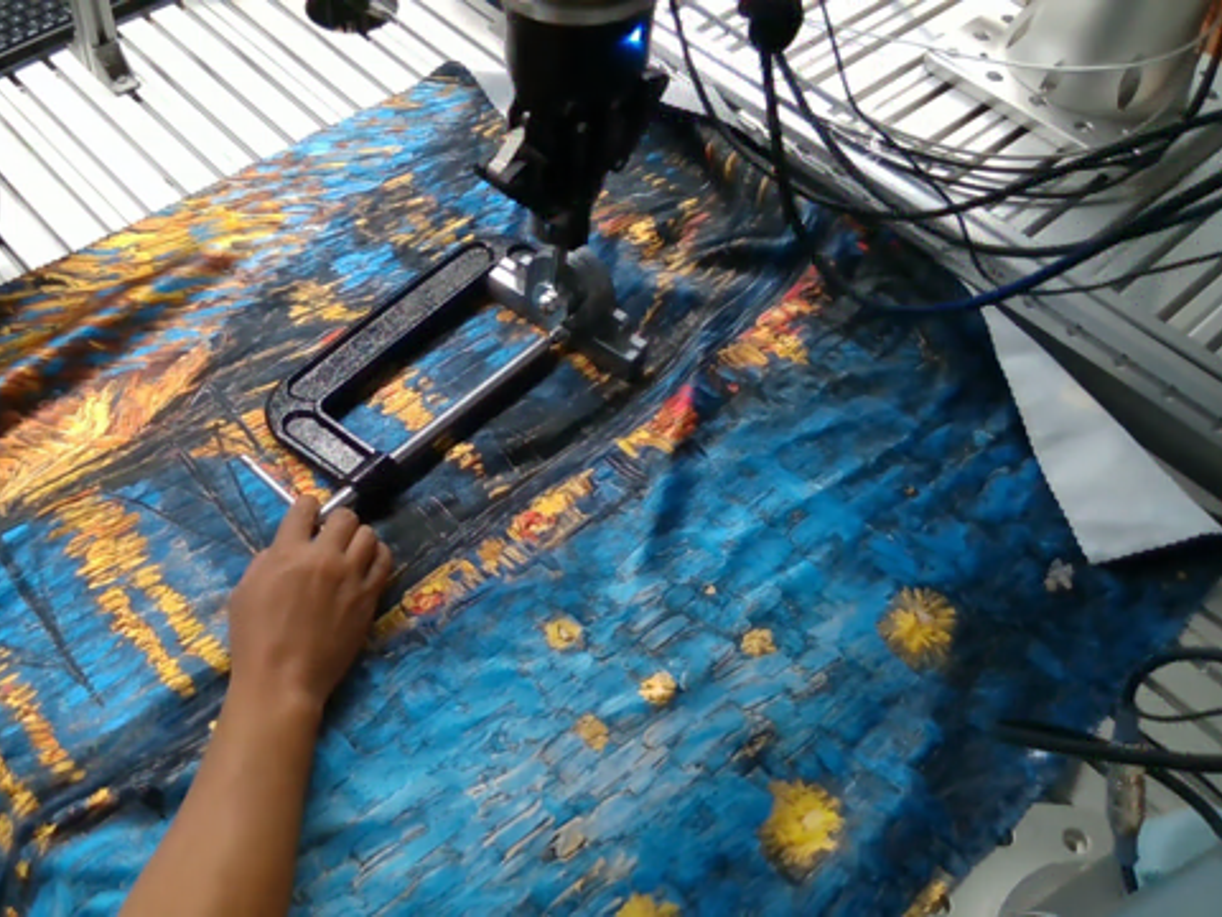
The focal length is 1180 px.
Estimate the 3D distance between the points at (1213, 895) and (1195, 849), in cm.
1.6
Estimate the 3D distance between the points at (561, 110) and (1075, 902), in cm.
42.4
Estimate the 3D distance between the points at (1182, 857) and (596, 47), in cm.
41.1
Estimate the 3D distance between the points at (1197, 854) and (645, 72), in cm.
46.8
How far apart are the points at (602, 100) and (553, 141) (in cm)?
3.4
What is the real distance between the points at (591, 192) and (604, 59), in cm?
11.6
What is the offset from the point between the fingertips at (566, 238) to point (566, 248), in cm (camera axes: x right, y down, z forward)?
-0.1, 0.9, -1.3
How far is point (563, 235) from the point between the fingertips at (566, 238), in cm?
2.0
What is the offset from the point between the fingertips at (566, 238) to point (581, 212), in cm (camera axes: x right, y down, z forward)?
0.7, -1.1, -1.9
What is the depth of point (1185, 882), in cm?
34.1
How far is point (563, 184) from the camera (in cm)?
65.5
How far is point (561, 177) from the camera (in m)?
0.649
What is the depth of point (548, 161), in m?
0.651
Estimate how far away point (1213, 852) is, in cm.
33.0
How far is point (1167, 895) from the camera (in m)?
0.349
